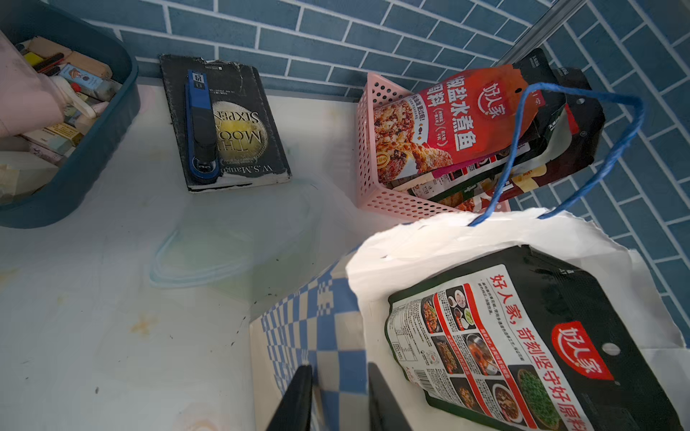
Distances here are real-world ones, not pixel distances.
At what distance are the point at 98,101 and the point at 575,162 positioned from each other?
0.651 metres

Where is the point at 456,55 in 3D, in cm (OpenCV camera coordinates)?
(28.2, -38.7, 57.0)

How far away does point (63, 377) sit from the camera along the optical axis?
23.4 centimetres

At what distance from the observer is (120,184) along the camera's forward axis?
307 mm

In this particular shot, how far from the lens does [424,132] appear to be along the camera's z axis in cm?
41.9

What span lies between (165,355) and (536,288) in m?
0.378

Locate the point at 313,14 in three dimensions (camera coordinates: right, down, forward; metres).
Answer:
(-0.038, -0.323, 0.385)

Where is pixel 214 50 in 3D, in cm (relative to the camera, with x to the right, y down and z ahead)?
(-19.6, -26.8, 38.3)

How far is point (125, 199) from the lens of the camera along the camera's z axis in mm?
304

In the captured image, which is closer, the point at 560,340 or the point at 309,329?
the point at 309,329

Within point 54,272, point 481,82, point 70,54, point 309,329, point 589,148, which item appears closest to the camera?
point 309,329

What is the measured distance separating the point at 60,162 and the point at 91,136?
0.052 m

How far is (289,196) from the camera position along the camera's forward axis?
400 millimetres

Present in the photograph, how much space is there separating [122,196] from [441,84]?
0.526 metres

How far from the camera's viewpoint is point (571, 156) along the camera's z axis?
347mm

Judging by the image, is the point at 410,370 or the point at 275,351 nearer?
the point at 275,351

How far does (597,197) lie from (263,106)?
29.43 inches

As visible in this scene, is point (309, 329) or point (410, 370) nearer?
point (309, 329)

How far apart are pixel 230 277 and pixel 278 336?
6.75 inches

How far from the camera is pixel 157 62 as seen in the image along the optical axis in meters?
0.371

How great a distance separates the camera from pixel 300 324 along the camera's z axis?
12.9 centimetres

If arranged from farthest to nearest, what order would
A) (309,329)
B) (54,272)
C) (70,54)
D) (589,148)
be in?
1. (589,148)
2. (70,54)
3. (54,272)
4. (309,329)

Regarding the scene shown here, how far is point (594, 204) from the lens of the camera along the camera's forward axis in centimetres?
55.9
